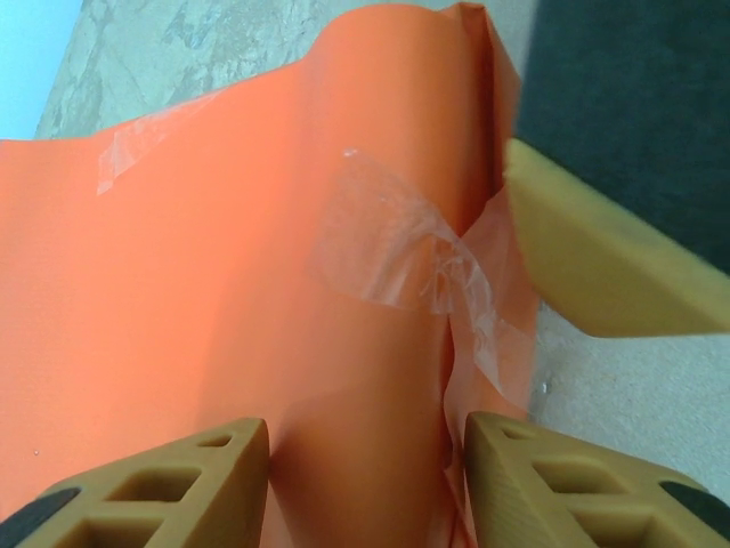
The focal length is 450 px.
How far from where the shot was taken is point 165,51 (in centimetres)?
30.6

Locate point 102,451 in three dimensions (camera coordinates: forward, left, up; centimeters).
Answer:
(12.9, 7.6, -5.3)

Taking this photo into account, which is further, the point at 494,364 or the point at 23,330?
the point at 23,330

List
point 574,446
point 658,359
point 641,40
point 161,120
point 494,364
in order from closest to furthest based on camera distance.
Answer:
point 641,40, point 574,446, point 494,364, point 658,359, point 161,120

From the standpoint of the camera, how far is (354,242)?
0.285 feet

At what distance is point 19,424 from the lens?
15.2 cm

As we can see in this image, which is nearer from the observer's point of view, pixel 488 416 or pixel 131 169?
pixel 488 416

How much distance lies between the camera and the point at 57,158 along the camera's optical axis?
0.569ft

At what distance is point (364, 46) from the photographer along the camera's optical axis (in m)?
0.087

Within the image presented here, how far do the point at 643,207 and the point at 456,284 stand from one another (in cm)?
3.7

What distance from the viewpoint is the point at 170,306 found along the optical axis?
12.7cm

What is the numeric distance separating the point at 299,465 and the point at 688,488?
63mm

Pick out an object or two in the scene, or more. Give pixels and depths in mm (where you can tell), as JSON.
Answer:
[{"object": "orange paper", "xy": [207, 287], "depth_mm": 122}, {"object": "crumpled clear tape strip", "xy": [400, 246]}]

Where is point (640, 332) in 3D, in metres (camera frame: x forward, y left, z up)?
(0.065, -0.041, -0.009)

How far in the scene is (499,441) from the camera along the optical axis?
0.076m

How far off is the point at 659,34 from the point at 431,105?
4.1 centimetres

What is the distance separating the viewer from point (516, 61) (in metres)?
0.158

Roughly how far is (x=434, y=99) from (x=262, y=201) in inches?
2.11
